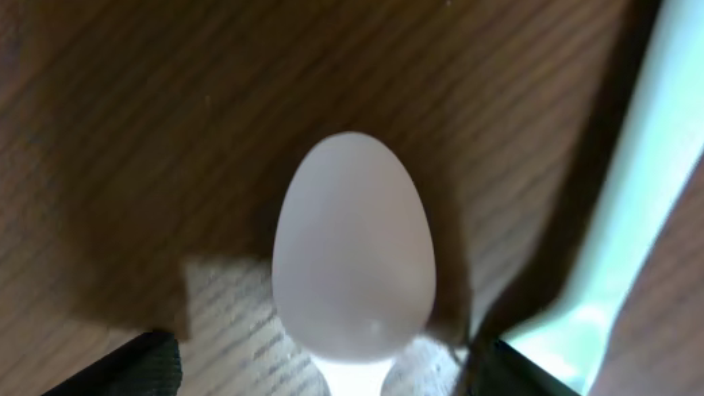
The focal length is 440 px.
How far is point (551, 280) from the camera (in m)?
0.097
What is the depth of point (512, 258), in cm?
9.6
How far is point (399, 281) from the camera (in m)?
0.091
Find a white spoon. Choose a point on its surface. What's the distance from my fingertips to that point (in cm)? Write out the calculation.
Where the fingertips would meet: at (320, 367), depth ~ 9.5 cm
White spoon: at (354, 249), depth ~ 9.0 cm
Forward = object depth - fingertip depth = 9.0 - 9.5 = -0.5 cm
Right of the fingertips ~ 0.7 cm
Down from the fingertips ~ -2.6 cm
Straight-line distance = sqrt(forward**2 + right**2 + down**2) = sqrt((-0.5)**2 + 0.7**2 + (-2.6)**2) = 2.7 cm
